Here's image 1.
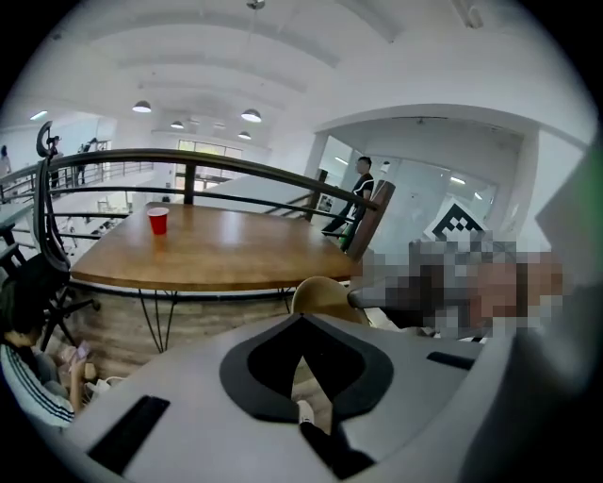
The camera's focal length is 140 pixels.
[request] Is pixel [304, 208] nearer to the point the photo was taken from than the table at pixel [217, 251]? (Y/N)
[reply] N
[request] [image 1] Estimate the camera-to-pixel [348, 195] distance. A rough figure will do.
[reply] approximately 1164 millimetres
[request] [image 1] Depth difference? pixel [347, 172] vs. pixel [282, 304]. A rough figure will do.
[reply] approximately 2681 millimetres
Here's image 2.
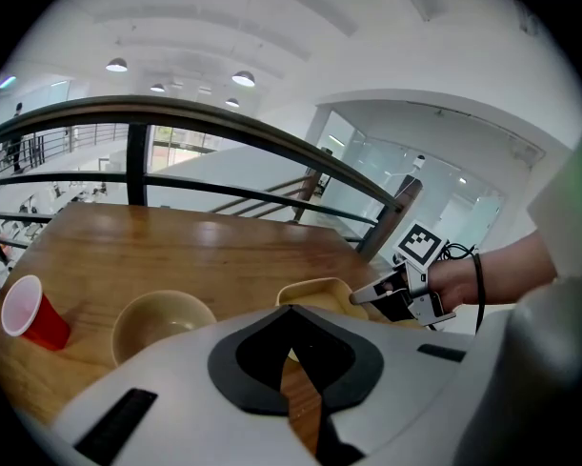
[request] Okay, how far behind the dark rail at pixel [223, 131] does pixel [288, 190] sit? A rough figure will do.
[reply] approximately 1838 millimetres
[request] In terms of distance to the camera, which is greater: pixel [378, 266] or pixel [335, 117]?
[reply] pixel [335, 117]
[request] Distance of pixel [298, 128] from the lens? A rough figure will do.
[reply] approximately 2897 millimetres
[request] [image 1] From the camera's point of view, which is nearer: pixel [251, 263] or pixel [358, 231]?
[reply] pixel [251, 263]
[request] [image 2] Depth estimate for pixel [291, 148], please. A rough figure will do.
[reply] approximately 447 millimetres
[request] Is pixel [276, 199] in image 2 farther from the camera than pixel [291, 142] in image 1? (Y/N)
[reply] N
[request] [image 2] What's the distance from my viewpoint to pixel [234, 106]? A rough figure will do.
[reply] approximately 4380 millimetres
